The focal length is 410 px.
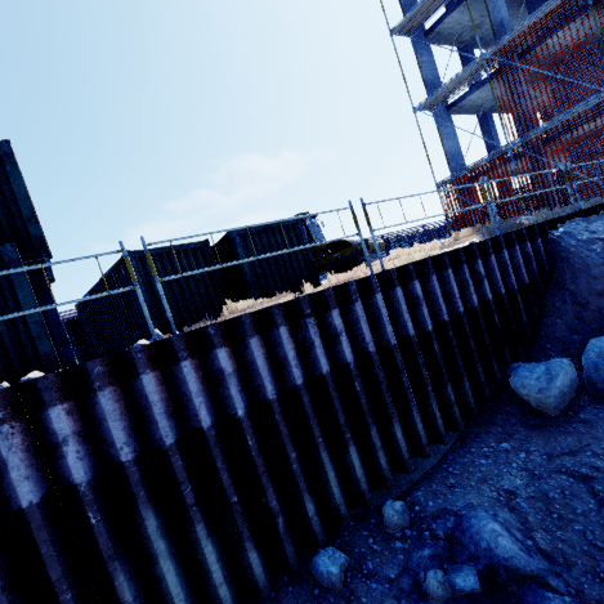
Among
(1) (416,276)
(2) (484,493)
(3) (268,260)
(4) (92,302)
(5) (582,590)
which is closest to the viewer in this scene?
(5) (582,590)

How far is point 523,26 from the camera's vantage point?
58.6 ft

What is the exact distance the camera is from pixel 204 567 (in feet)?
15.7

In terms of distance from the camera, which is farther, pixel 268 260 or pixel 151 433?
pixel 268 260

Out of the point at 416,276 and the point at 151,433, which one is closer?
the point at 151,433

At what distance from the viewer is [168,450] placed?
15.8 feet

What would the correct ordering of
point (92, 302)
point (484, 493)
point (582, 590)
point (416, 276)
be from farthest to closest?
point (92, 302) → point (416, 276) → point (484, 493) → point (582, 590)

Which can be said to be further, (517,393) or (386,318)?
(517,393)

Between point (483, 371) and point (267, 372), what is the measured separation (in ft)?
16.5

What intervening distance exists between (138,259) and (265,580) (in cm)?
827

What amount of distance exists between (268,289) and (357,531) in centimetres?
767

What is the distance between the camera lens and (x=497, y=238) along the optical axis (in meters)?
9.28

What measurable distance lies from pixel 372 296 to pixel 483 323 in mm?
2905

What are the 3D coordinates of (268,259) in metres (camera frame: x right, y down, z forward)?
(-1.00, -1.20, 12.39)

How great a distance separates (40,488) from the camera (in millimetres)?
4171

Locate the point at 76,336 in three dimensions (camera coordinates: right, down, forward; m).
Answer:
(-8.93, 1.44, 16.18)

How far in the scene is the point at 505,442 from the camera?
688cm

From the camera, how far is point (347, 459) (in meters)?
6.19

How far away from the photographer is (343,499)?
5982 mm

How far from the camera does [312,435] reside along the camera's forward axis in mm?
5922

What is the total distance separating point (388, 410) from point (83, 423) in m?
4.52

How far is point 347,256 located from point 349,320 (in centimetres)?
981

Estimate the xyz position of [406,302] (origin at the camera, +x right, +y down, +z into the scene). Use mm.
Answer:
(1912, 37, 7612)
